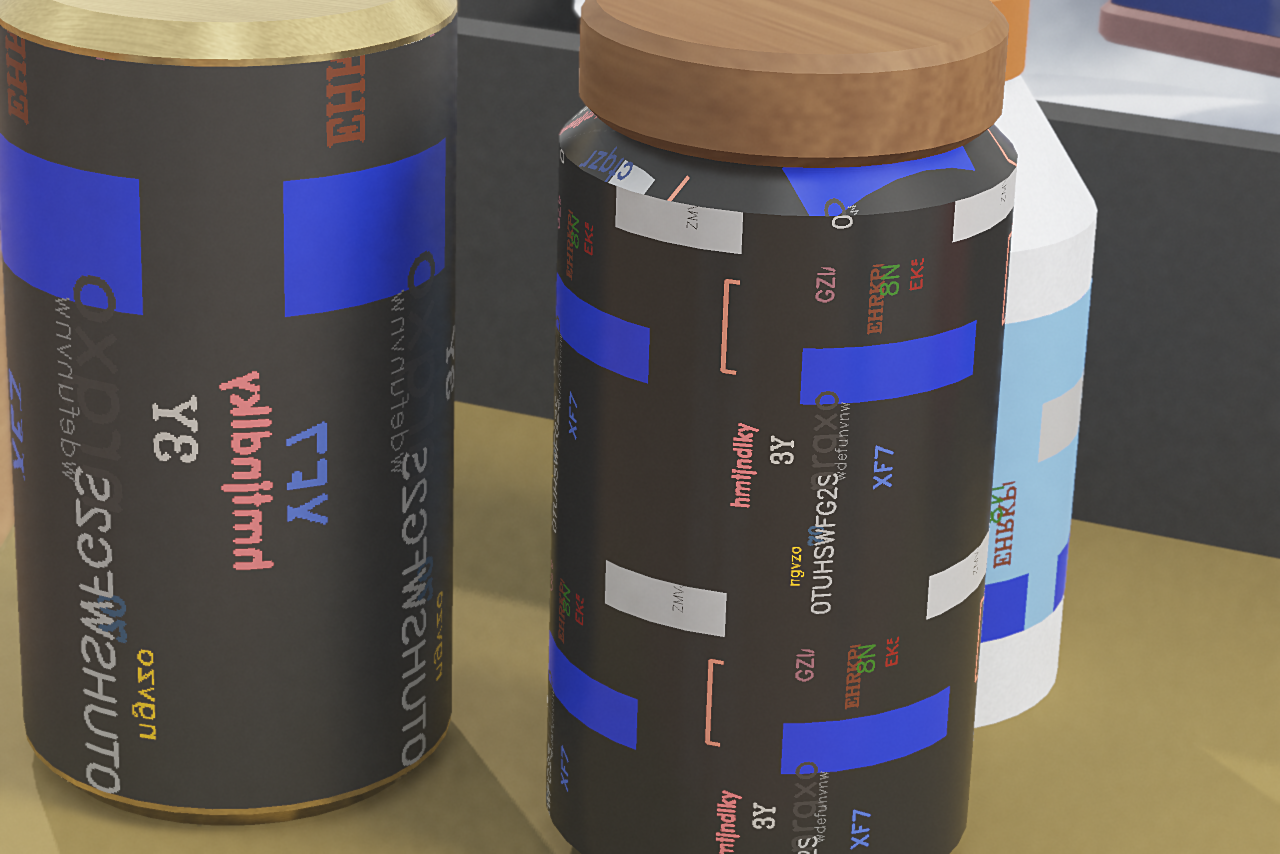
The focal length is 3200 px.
Query: Can you tell how far the jar at (775, 423) is from the camera? (Unit: cm)
Result: around 41.8 cm
Query: Does the spot at pixel (338, 629) lie beyond 24 cm of the camera?
Result: yes
Query: What's the distance from my viewpoint to the can at (231, 395)? (Unit: cm)
Result: around 44.5 cm
Query: Is the spot at pixel (151, 163) less than 60 cm away from where the picture was taken?
Result: yes
Query: Would you say the spot at pixel (5, 464) is behind the spot at pixel (862, 587), depth-wise, from the camera's view?
Result: yes
Query: Does the gap between the lens and the spot at pixel (268, 41) exceed 100 cm?
Result: no
Query: What's the z-distance of the spot at pixel (526, 813) from the camera? (Unit: cm)
Result: around 48.0 cm
